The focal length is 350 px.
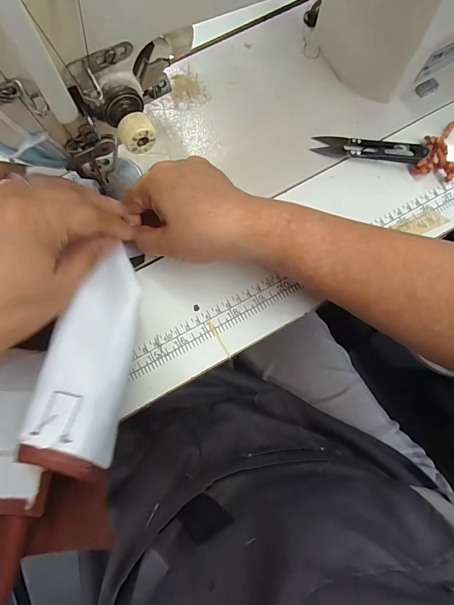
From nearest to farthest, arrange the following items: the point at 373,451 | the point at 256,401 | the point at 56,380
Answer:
the point at 56,380, the point at 373,451, the point at 256,401

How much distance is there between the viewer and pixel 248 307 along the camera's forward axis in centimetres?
30.0

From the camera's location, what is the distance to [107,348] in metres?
0.218

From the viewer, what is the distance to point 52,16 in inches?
5.81

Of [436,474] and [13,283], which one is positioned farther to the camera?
[436,474]

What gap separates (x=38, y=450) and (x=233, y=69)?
372mm

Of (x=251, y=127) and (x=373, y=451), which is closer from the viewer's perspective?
(x=251, y=127)

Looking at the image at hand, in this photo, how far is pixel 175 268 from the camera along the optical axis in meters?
0.309

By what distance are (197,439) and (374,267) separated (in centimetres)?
32.4

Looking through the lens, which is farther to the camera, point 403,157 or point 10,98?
point 403,157

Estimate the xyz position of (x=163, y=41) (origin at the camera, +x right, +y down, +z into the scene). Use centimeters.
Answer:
(-3.9, -16.0, 21.3)

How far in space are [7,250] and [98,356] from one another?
0.252ft

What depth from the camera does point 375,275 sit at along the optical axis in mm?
228

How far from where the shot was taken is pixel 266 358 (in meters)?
0.486

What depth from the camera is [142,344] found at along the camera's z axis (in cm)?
29.3

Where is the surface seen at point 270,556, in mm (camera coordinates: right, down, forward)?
(26, 149, 204)

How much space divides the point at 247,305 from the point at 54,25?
21.4cm

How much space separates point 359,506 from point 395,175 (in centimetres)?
28.0

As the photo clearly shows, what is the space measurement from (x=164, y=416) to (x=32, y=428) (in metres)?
0.305

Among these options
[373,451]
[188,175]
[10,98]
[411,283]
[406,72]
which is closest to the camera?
[10,98]

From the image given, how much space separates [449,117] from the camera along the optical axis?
33.2 centimetres

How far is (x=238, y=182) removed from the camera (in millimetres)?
329

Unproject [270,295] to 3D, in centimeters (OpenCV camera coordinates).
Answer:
(3.8, -0.6, 30.2)
